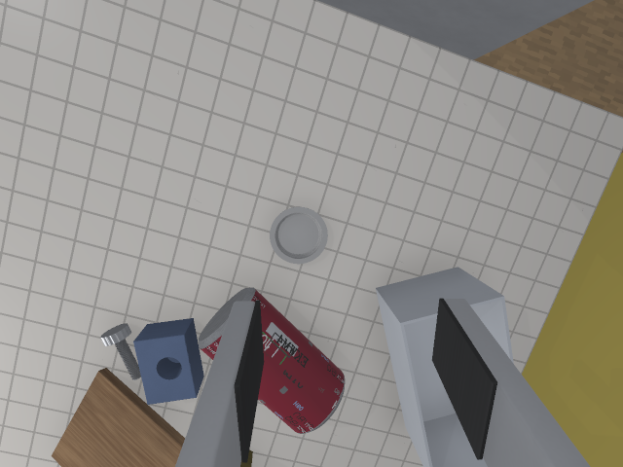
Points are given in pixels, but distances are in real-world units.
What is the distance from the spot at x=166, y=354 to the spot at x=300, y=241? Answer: about 0.150m
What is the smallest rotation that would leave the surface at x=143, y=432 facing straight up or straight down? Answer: about 23°
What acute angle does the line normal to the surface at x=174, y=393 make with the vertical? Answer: about 0°
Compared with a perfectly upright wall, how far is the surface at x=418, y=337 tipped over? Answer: about 90°
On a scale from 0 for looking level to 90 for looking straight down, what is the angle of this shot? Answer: about 78°
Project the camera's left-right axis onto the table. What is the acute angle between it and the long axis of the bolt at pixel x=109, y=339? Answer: about 71°
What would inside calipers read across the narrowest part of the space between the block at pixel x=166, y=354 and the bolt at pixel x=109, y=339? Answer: about 0.009m
